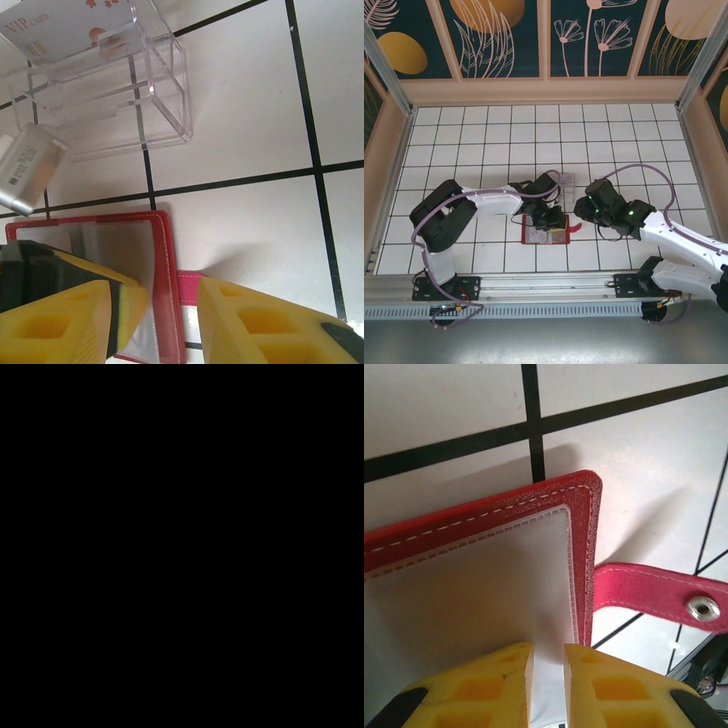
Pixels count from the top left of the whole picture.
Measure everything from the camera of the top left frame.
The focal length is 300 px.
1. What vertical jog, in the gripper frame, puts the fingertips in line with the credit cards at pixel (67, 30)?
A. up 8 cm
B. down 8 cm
A.
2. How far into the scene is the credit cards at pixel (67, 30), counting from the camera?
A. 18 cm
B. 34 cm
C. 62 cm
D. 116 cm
A.
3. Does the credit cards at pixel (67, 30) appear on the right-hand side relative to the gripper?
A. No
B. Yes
A.
